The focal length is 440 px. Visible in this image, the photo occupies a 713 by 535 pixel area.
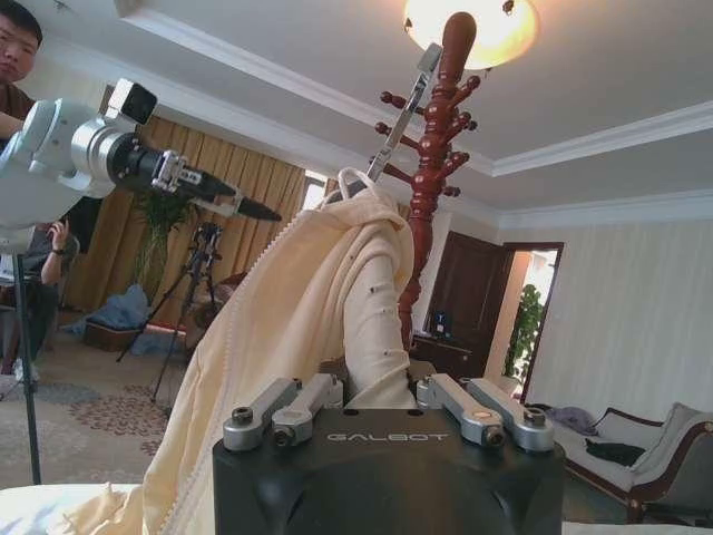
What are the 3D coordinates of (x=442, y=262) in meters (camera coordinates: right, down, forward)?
(1.103, -0.094, 5.247)

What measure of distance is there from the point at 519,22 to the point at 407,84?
1562mm

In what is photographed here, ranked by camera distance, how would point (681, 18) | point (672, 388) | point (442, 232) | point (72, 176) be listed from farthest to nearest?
1. point (442, 232)
2. point (672, 388)
3. point (681, 18)
4. point (72, 176)

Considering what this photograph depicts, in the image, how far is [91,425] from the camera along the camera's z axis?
7.195 ft

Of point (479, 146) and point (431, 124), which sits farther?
point (479, 146)

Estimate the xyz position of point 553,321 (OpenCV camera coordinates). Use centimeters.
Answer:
(210.8, 53.6, 452.7)

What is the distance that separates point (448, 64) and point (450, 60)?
0.035ft

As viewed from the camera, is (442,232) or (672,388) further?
(442,232)

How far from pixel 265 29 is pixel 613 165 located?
2796 millimetres

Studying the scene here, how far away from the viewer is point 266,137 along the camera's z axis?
4.453 m

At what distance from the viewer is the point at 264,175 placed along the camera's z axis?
4949 millimetres

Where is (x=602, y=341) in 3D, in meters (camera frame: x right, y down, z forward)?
(2.288, 0.651, 3.941)

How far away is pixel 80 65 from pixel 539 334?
513.0 centimetres

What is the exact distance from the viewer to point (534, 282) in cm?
500.3

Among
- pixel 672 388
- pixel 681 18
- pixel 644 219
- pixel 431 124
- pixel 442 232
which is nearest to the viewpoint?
pixel 431 124

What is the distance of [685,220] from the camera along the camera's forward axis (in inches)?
139.56

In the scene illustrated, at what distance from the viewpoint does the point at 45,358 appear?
2976 mm

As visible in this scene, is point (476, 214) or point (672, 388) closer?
point (672, 388)

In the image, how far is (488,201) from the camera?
5282 millimetres

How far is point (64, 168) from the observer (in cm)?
52.3

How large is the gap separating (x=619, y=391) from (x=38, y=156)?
4.281 meters

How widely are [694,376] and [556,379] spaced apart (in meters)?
1.245

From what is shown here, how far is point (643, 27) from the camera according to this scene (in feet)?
6.891
